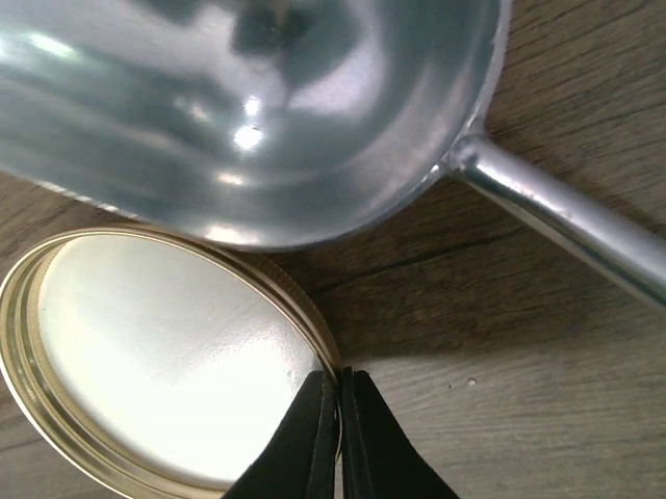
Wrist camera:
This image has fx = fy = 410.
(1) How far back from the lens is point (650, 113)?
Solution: Along the camera's viewing axis, point (650, 113) is 69 millimetres out.
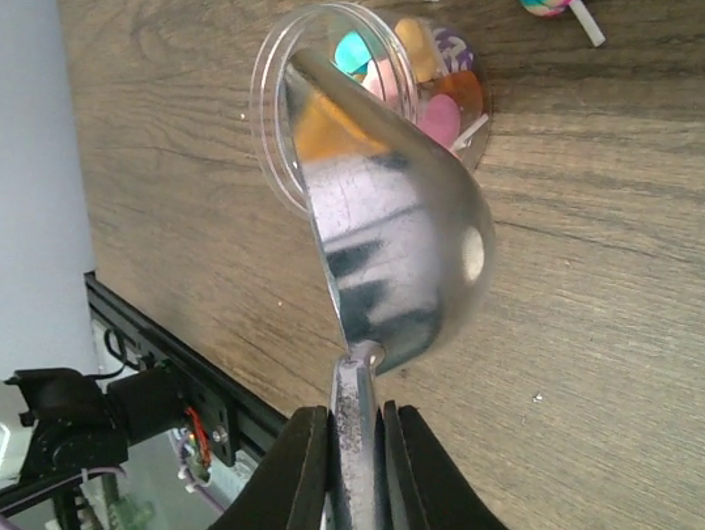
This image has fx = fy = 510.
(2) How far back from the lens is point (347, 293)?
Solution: Along the camera's viewing axis, point (347, 293) is 99 millimetres out.
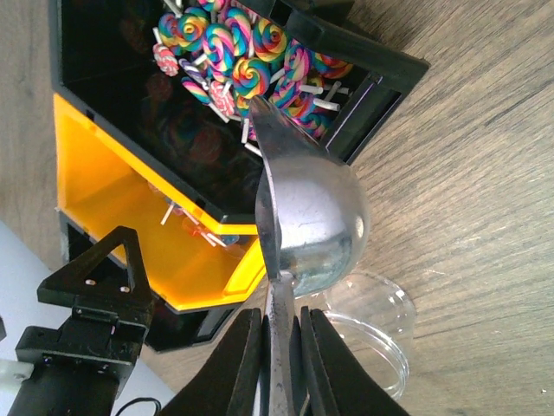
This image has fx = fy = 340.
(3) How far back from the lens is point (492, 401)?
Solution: Along the camera's viewing axis, point (492, 401) is 276 millimetres out.
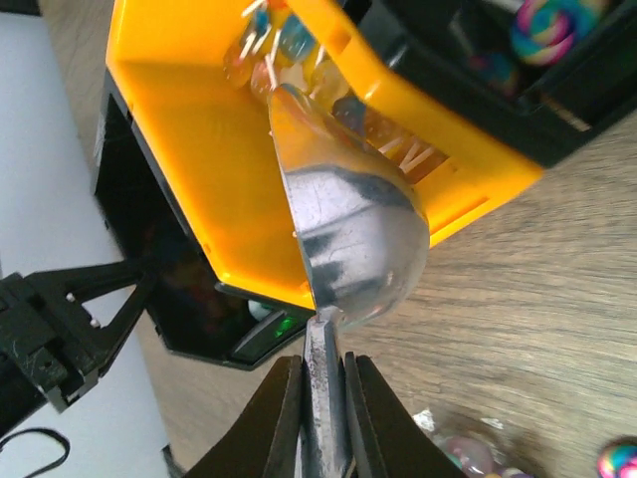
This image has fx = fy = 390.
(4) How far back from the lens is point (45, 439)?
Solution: Along the camera's viewing axis, point (45, 439) is 550 millimetres out.
